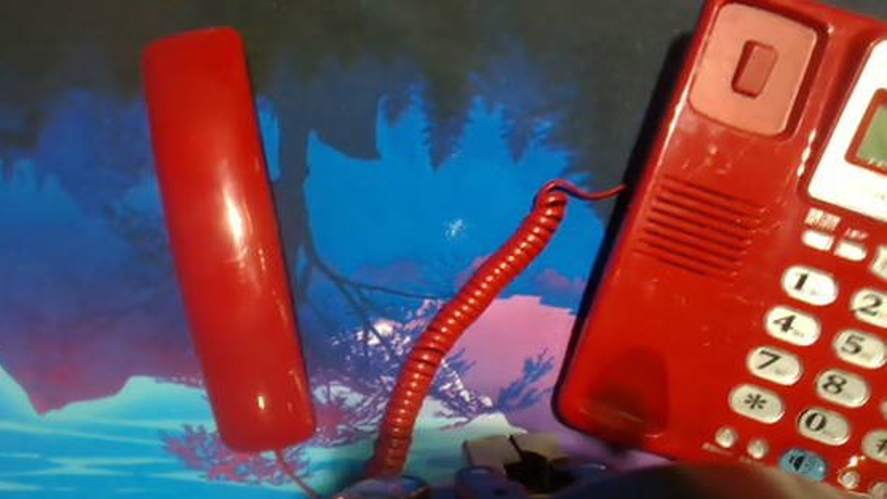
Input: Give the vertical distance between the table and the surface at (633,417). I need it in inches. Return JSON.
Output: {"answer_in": 1.0}
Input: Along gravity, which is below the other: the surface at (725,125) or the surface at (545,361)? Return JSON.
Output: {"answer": "surface at (545,361)"}
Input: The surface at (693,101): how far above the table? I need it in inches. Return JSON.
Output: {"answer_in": 1.7}
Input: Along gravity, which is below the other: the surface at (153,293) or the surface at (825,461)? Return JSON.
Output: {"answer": "surface at (153,293)"}
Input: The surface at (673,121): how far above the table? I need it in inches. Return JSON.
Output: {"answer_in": 1.7}
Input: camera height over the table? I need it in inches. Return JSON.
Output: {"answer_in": 14.0}
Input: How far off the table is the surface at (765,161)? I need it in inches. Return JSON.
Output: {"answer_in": 1.8}
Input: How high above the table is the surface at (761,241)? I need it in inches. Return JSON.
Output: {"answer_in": 1.7}
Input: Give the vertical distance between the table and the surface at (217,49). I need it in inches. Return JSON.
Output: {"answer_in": 1.2}
